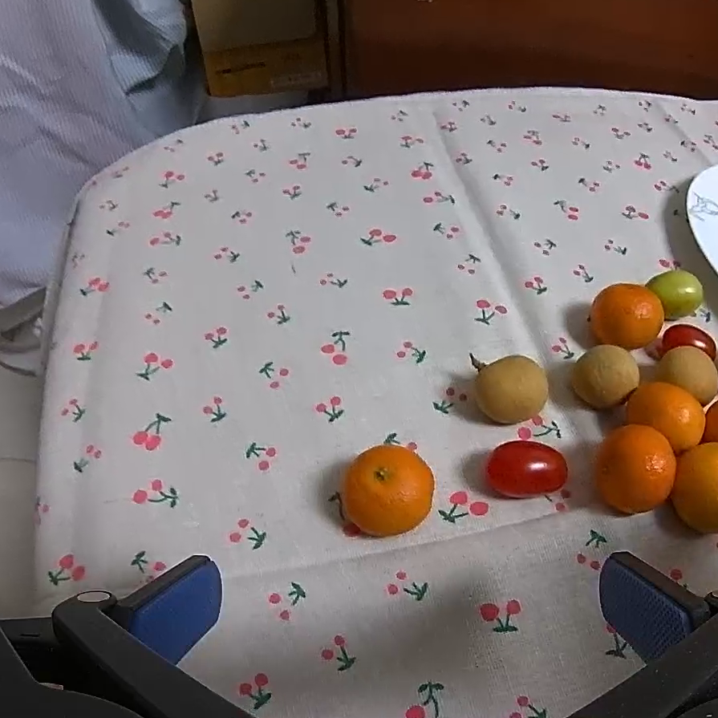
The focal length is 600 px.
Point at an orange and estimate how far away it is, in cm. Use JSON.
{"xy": [635, 457], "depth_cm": 20.0}
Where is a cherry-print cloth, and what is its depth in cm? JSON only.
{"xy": [279, 298], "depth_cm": 27.8}
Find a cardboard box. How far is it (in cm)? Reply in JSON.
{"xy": [261, 37], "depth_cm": 49.8}
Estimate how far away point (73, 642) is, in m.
0.079
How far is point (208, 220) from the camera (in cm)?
31.2
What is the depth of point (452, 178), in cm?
33.7
